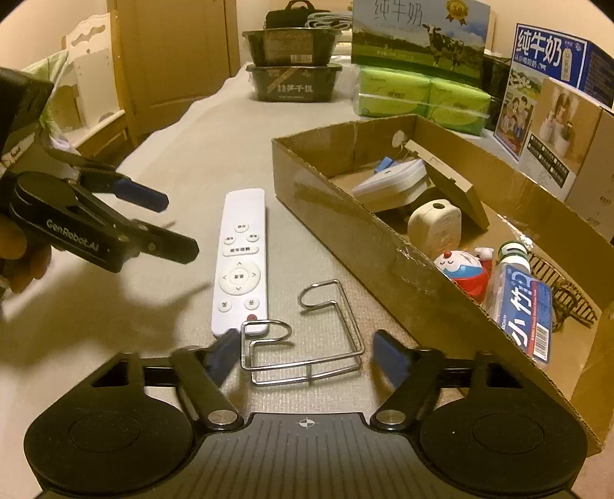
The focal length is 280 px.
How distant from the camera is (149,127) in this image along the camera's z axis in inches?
64.93

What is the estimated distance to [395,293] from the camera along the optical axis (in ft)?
0.58

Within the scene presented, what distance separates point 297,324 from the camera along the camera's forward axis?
7.53 inches

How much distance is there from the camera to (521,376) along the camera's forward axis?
0.211 feet

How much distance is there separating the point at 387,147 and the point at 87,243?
1.084ft

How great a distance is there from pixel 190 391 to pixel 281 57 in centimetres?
61.3

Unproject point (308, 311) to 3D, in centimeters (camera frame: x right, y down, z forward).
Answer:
(0.1, 3.2, 19.8)

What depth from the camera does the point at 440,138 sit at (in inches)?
12.00

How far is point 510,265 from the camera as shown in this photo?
0.18m

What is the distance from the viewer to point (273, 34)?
0.43 m

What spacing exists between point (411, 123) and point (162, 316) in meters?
0.35

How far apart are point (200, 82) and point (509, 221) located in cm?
185.7

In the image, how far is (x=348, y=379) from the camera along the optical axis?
0.17 metres

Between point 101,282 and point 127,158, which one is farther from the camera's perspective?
point 127,158

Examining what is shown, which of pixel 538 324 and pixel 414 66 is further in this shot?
pixel 414 66

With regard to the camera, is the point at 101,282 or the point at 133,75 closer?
the point at 101,282

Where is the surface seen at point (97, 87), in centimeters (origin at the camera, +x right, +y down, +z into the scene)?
(-83.5, -71.4, 74.7)

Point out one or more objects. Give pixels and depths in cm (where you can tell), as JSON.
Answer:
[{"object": "toy", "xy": [462, 268], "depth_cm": 16.3}, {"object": "bottle", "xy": [519, 307], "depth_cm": 15.6}, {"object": "white remote", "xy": [240, 257], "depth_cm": 21.4}, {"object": "shallow cardboard box", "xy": [368, 245], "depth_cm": 18.0}, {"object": "bent wire rack", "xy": [309, 364]}]
